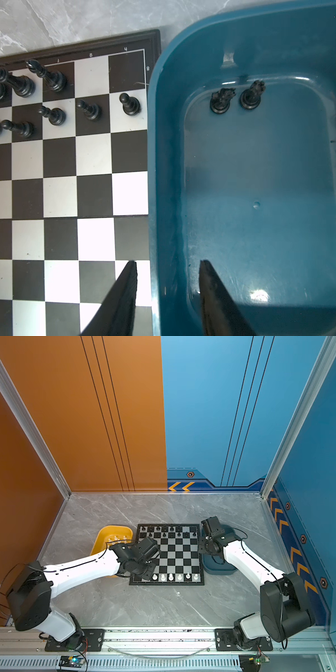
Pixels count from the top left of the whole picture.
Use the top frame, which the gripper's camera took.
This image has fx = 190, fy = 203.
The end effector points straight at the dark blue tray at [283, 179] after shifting 10.4 centimeters right and 0.0 centimeters up.
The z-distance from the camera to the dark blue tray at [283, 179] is 16.6 centimeters.
